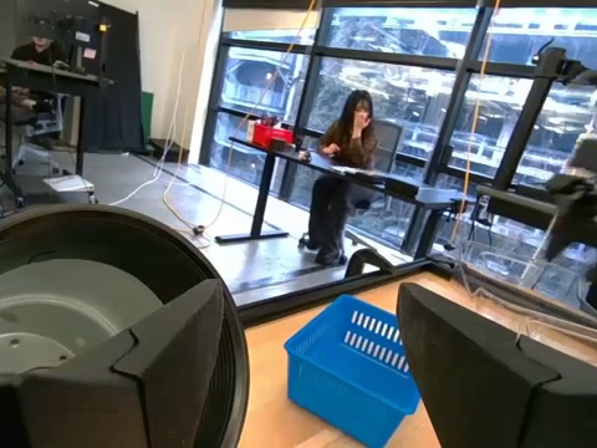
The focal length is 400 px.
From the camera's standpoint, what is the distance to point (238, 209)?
3916mm

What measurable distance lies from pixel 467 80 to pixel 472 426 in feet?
12.608

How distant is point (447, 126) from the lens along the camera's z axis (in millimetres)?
3537

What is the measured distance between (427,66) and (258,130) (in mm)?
1743

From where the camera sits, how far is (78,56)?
2774mm

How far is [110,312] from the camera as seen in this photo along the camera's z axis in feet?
0.645

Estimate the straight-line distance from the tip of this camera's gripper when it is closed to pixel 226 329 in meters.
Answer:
0.066

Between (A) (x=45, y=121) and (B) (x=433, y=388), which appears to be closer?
(B) (x=433, y=388)

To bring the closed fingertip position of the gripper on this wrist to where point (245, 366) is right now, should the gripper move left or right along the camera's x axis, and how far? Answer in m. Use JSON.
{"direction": "left", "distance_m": 0.024}

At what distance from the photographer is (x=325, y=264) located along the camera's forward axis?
10.309 feet

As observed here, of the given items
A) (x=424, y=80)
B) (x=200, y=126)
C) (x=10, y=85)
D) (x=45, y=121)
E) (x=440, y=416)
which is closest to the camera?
(x=440, y=416)

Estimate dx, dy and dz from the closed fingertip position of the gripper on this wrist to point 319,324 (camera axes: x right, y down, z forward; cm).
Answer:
(1.8, 8.1, 30.0)

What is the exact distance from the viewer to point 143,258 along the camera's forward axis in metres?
0.170

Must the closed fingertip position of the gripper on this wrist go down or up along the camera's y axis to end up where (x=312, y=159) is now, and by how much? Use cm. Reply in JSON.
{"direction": "up", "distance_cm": 41.9}

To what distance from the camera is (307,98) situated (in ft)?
14.125

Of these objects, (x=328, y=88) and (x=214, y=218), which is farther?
(x=328, y=88)

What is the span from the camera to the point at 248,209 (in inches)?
155.92

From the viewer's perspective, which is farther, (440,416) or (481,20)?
(481,20)

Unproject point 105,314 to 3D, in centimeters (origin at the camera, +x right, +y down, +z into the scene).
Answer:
(-9.8, 4.6, 19.7)

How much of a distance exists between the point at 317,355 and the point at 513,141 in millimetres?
1081

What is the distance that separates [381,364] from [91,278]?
35.3cm

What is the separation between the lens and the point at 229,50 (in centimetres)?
483.5

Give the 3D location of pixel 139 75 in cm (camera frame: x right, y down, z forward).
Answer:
(-179.0, -167.3, 442.2)

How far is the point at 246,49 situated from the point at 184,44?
73.8 cm

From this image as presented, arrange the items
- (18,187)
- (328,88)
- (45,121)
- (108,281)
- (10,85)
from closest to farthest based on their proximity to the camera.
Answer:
(108,281)
(10,85)
(18,187)
(45,121)
(328,88)

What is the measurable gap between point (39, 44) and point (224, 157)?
2475 millimetres

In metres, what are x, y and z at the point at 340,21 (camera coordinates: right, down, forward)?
(0.404, -1.999, 4.025)
